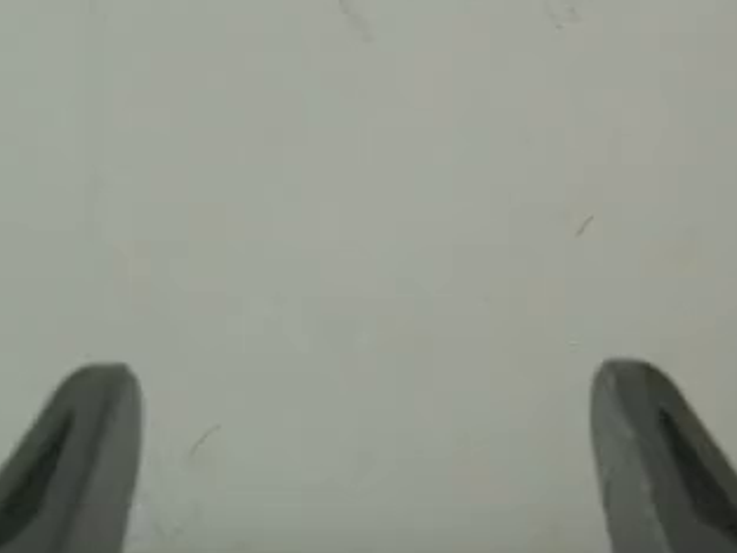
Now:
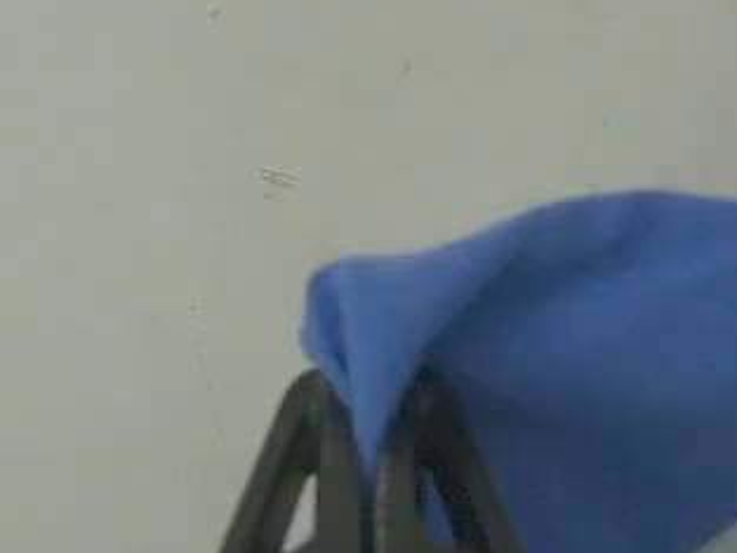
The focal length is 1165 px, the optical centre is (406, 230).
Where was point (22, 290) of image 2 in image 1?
out of view
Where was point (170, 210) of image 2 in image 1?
out of view
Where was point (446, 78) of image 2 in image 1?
out of view
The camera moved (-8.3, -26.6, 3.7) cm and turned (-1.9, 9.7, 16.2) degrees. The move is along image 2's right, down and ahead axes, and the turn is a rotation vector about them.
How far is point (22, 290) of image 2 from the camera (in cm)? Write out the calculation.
Match in image 1: out of view, so can't triangulate
Estimated depth ~ 43.9 cm
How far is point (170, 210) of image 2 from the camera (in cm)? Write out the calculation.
Match in image 1: out of view, so can't triangulate
Estimated depth ~ 44.3 cm
